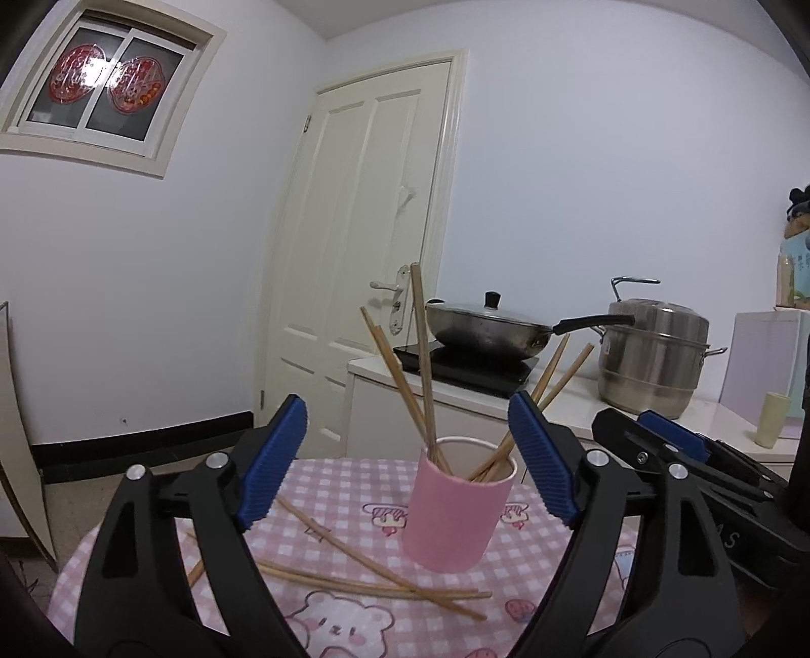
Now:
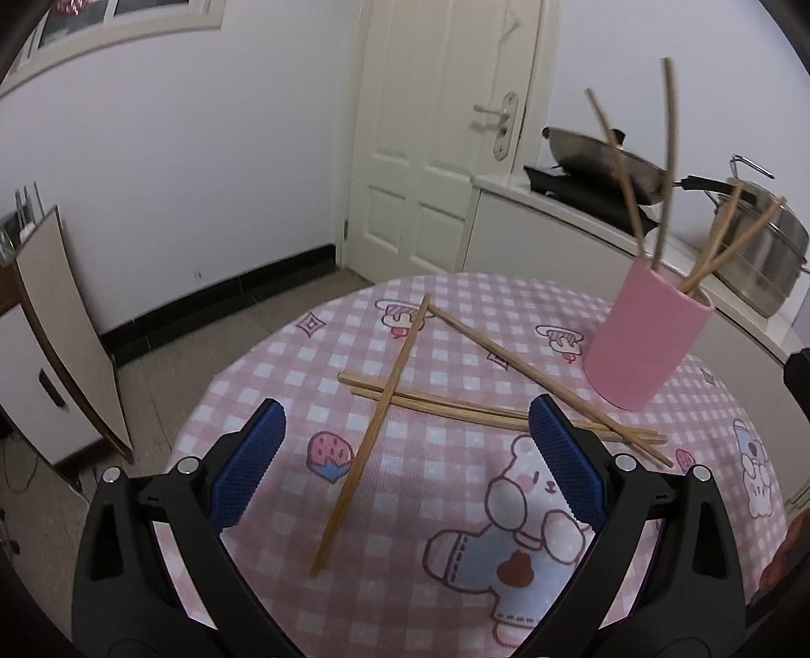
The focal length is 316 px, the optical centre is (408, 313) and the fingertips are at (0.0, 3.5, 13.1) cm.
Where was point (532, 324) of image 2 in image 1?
[360, 503]
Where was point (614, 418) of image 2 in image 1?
[421, 581]
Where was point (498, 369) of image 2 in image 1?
[312, 541]
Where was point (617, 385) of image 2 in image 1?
[436, 552]
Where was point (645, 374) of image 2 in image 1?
[461, 542]
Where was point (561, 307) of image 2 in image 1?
[398, 486]
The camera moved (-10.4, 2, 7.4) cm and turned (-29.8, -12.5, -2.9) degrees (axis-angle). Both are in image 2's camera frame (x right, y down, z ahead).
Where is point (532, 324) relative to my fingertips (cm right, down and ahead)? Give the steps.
In image 1: (360, 503)
Lens distortion: too large to triangulate
Estimated depth: about 28.7 cm
Right of the camera: about 11.9 cm
Down from the camera: about 1.0 cm
From the fingertips = (right, down, depth) - fingertips = (11.9, 1.0, 28.7) - (0.0, 3.5, 13.1) = (11.9, -2.5, 15.6) cm
Between the fingers? no
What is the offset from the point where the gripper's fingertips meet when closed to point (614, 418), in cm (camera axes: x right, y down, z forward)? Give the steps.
In image 1: (421, 581)
Lens distortion: too large to triangulate
Estimated depth: about 19.7 cm
Right of the camera: about 16.0 cm
Down from the camera: about 8.2 cm
From the fingertips = (right, down, depth) - fingertips = (16.0, 8.2, 19.7) - (0.0, 3.5, 13.1) = (16.0, 4.7, 6.6) cm
Between the fingers? no
